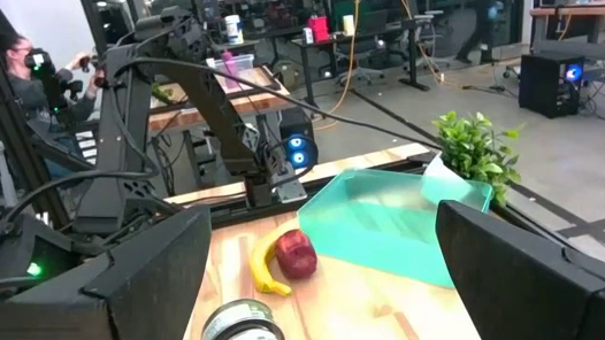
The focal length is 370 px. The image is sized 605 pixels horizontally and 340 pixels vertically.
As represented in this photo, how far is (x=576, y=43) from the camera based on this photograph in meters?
3.181

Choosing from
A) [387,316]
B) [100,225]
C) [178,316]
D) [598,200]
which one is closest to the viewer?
[178,316]

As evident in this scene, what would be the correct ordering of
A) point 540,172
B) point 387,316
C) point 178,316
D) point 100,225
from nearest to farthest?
point 178,316, point 100,225, point 387,316, point 540,172

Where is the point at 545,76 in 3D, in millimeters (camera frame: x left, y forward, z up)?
(-2035, 3111, 785)

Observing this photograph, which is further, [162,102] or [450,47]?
[450,47]

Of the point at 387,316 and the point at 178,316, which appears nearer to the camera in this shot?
the point at 178,316

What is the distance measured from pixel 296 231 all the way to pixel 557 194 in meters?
2.127

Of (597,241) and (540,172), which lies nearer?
(597,241)

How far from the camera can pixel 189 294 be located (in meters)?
0.090

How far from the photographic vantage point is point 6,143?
573 mm

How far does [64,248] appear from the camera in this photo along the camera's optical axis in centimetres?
33.0

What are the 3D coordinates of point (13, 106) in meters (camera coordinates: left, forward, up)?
(0.446, 0.561, 0.098)

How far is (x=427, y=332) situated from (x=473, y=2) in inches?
203.06

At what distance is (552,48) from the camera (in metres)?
3.245

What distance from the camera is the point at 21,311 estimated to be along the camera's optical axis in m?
0.043

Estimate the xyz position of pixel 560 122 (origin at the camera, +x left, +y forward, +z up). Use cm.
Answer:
(-209.3, 302.6, 38.8)

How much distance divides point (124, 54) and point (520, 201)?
224.6 cm

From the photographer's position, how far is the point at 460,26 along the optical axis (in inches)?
185.06

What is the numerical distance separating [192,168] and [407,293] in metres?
2.517

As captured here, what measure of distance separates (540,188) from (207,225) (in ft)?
8.317

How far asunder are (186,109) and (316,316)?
1.374 meters

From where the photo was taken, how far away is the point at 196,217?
0.094 metres

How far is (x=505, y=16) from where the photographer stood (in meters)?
4.747
